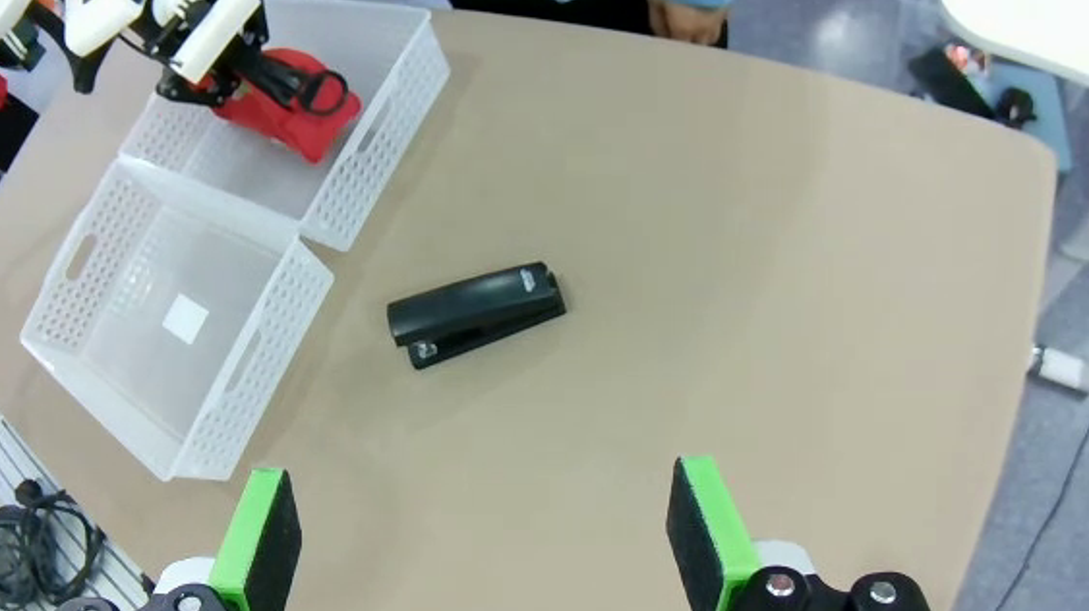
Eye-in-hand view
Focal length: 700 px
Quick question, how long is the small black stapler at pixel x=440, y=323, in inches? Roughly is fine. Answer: That's around 4 inches.
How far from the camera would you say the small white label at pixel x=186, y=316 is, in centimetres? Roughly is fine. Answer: Its depth is about 62 centimetres.
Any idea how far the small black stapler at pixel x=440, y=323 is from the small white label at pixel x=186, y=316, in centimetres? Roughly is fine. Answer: approx 29 centimetres
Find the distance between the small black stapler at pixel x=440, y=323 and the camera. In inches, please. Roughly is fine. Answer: I'd estimate 18 inches.
